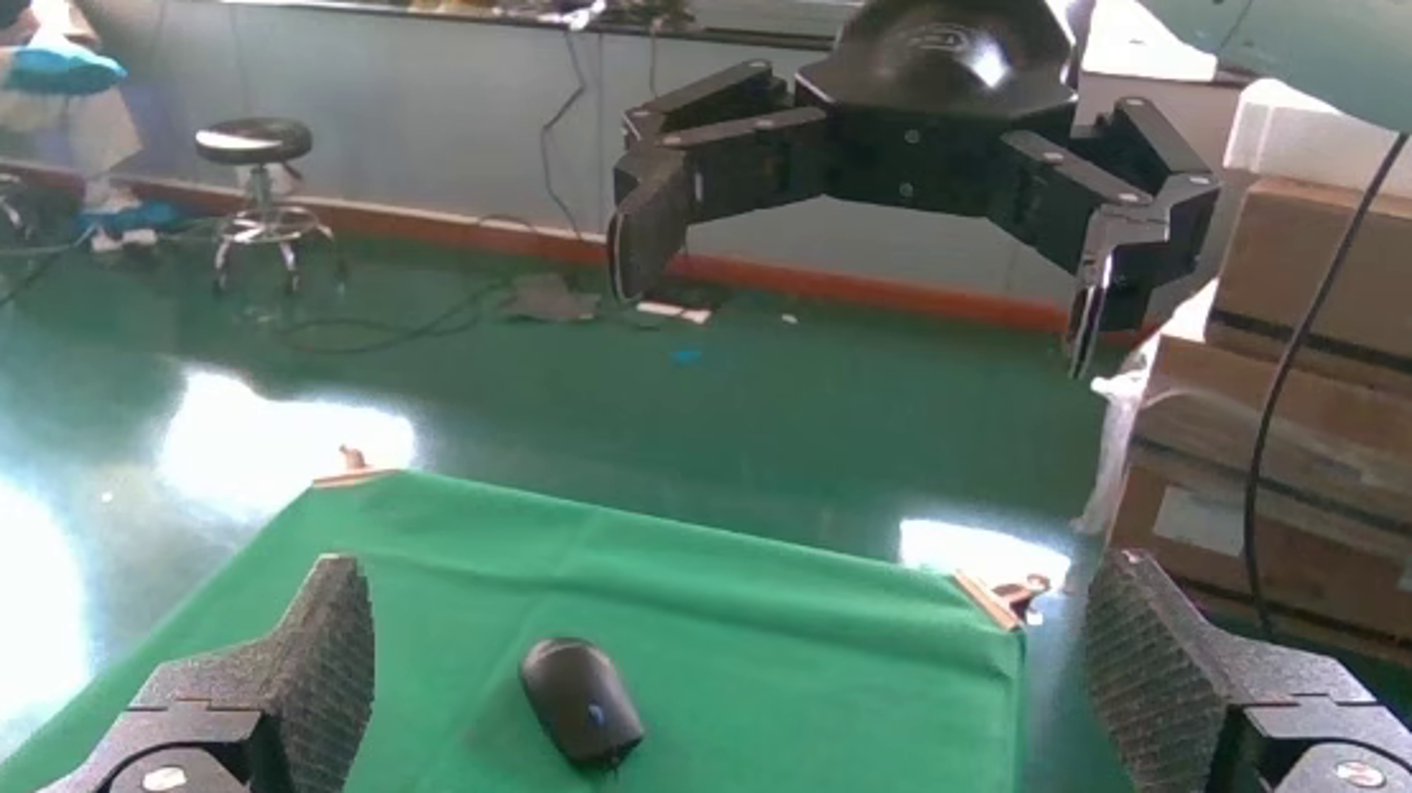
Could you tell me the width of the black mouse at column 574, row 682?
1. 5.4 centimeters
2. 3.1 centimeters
1
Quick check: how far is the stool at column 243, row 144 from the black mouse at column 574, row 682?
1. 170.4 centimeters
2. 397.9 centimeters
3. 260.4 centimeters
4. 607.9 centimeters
3
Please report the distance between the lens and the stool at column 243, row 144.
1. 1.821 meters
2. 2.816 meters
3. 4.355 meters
2
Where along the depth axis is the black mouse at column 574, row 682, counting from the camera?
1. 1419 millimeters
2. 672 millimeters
2
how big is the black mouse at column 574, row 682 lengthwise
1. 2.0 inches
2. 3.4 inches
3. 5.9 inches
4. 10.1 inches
2
